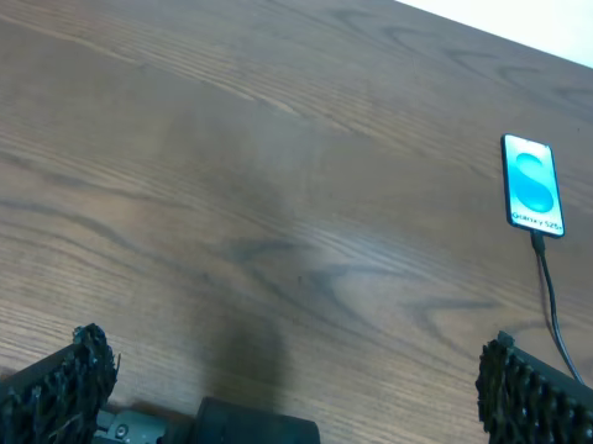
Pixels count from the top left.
For this image, determine the depth of pixel x=570, y=86. Answer in a sentence.
Answer: From where the picture was taken, pixel x=570, y=86 is about 0.685 m away.
Could you estimate how far pixel x=483, y=28 is from the camera? Answer in a sentence.
Answer: The distance between the lens and pixel x=483, y=28 is 0.724 m.
From the camera, how far is pixel x=269, y=72? Answer in a sentence.
Answer: The distance between the lens and pixel x=269, y=72 is 0.565 m.
Estimate depth: pixel x=90, y=157. Answer in a sentence.
Answer: Looking through the camera, pixel x=90, y=157 is about 0.447 m away.
what is distance between pixel x=173, y=141 and pixel x=328, y=271
Answer in a sentence.
Answer: Measured in 3D, the distance from pixel x=173, y=141 to pixel x=328, y=271 is 0.239 m.
Please report the distance between the lens and pixel x=173, y=141. Answer in a sentence.
Answer: In this image, the depth of pixel x=173, y=141 is roughly 0.477 m.
Tell me the distance from the viewpoint to pixel x=328, y=271. Answer in a sentence.
Answer: The camera sees pixel x=328, y=271 at a depth of 0.433 m.
